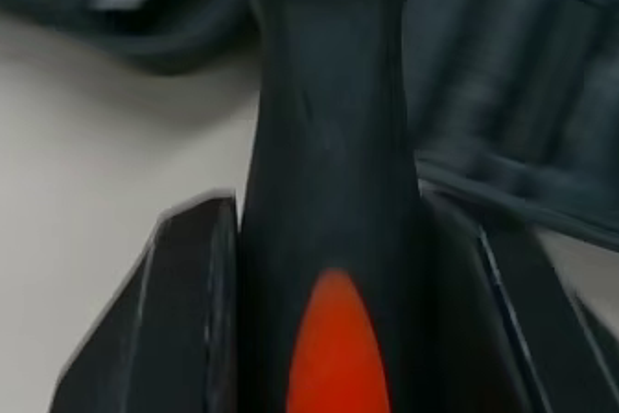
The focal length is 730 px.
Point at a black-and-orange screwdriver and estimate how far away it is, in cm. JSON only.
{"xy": [336, 351], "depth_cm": 7.1}
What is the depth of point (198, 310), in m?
0.064
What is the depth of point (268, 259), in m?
0.078
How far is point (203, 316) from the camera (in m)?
0.064
